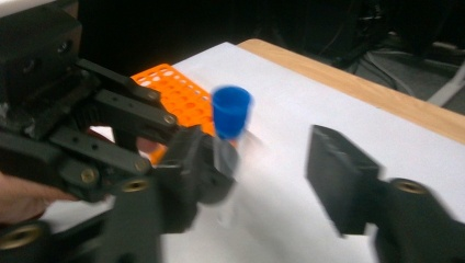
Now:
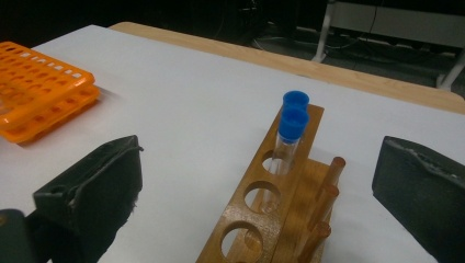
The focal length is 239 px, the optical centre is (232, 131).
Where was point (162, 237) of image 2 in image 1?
out of view
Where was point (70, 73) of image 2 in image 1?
hidden
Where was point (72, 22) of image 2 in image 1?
[196, 25]
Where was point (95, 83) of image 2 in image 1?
hidden
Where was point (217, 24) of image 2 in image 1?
[331, 34]
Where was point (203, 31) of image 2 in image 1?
[313, 39]
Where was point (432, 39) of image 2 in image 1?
out of view
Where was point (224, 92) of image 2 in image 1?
[384, 164]
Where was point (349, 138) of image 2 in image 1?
out of view
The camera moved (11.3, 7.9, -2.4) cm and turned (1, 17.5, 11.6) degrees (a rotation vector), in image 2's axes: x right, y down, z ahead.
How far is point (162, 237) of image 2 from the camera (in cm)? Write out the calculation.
Match in image 1: out of view, so can't triangulate
Depth by eye ~ 21.4 cm
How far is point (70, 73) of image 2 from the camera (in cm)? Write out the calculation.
Match in image 1: hidden, so can't triangulate
Depth by eye ~ 33.5 cm
